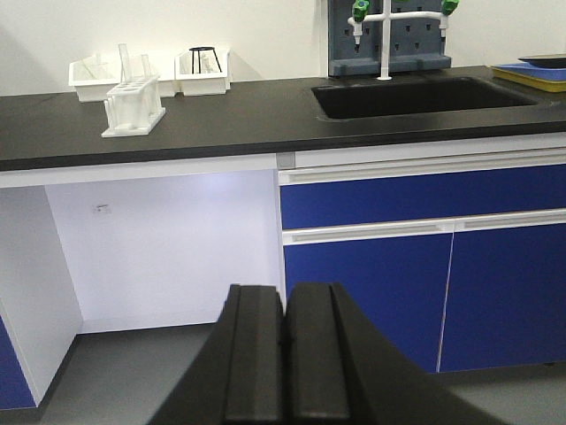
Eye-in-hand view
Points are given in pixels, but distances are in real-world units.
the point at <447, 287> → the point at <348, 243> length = 0.27m
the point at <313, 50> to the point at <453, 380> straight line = 1.13m
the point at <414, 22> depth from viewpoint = 1.50m
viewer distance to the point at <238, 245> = 1.42m
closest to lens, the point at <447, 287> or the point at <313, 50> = The point at <447, 287>
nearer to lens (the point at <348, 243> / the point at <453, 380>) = The point at <348, 243>
